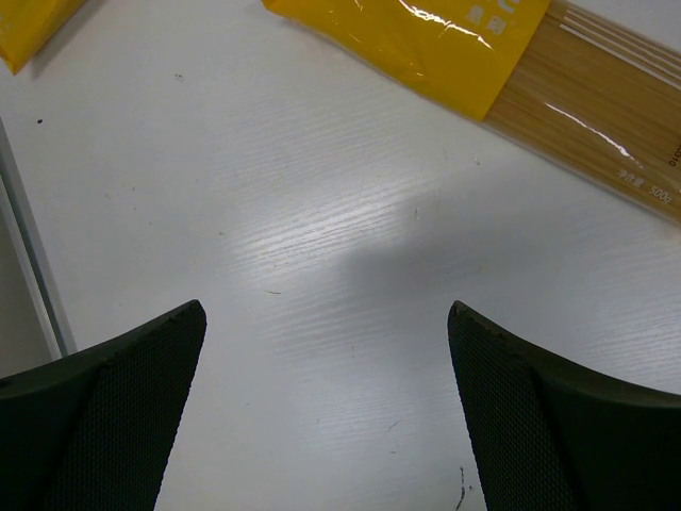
Operator: Robot, how far forward along the gripper's axis is the yellow packet at pixel (29, 21) from your fingertips?
(A) 23 cm (B) 48 cm
Robot: A
Operator: Can you confirm the yellow packet at pixel (29, 21) lies to the right of the end effector?
(A) No (B) Yes
Robot: A
